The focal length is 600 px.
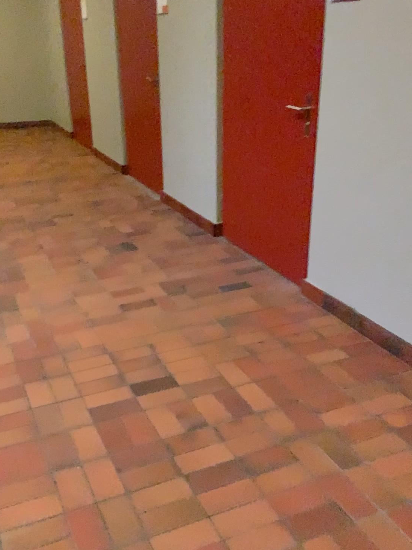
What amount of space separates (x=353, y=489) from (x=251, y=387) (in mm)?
680

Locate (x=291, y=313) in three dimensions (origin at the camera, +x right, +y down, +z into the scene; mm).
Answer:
(449, 203, 3175)

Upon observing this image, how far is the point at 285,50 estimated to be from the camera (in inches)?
128

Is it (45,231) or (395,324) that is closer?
(395,324)

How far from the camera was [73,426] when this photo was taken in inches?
89.5

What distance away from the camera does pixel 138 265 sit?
385 centimetres

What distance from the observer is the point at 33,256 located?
400cm

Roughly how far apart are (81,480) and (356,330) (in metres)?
1.56

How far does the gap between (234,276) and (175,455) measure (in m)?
1.68

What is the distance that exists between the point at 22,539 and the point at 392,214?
194 cm

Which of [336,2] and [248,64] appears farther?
[248,64]

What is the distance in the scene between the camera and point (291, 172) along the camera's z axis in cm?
340

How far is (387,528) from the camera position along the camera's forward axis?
71.2 inches

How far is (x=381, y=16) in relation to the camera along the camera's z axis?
2.52 m

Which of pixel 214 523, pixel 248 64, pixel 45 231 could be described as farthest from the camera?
pixel 45 231

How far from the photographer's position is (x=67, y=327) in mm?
3039

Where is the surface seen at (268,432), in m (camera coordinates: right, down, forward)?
(0.23, 0.59, 2.24)

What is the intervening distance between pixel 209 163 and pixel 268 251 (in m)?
0.92

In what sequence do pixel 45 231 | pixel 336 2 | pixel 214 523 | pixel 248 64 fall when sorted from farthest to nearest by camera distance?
pixel 45 231 → pixel 248 64 → pixel 336 2 → pixel 214 523

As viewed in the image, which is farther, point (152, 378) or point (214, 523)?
point (152, 378)

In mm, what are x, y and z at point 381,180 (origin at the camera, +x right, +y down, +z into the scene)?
(777, -417, 2684)

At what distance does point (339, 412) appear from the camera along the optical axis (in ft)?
7.73

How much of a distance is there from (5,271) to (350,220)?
2.15 meters
